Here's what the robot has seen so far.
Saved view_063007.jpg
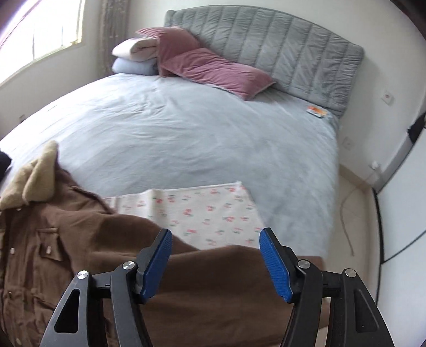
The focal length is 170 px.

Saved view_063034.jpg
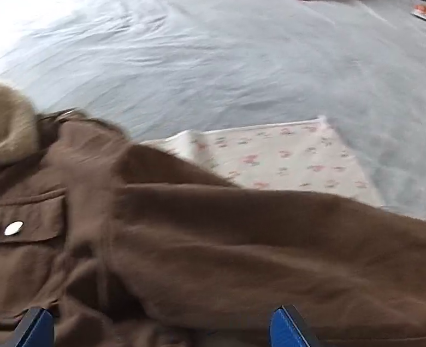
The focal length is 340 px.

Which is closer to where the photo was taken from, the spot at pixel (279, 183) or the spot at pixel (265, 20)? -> The spot at pixel (279, 183).
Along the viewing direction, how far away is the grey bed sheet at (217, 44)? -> 609 mm.
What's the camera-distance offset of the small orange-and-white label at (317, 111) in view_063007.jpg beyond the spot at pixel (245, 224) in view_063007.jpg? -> 554 mm.
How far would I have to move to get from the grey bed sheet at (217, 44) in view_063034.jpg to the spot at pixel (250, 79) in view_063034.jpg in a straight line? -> 140 mm.
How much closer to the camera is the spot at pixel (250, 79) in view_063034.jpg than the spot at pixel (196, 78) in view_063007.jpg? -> 415 mm.
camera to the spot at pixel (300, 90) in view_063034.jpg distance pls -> 502 mm.
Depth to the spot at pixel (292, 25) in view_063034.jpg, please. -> 690 mm.
